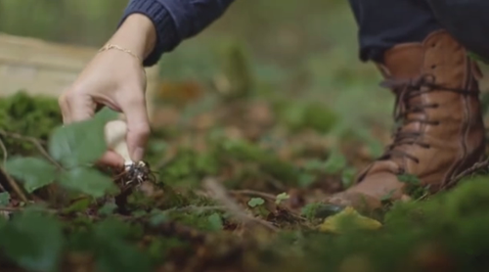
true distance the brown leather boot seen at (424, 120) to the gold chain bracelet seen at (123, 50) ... 0.46 m
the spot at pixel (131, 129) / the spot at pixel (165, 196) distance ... 0.09 m
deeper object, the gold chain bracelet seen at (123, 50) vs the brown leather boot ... the brown leather boot
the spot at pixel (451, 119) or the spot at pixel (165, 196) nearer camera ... the spot at pixel (165, 196)
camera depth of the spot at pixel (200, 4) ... 1.55 m
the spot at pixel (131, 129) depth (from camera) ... 1.37 m
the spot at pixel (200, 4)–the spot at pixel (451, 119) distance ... 0.38 m
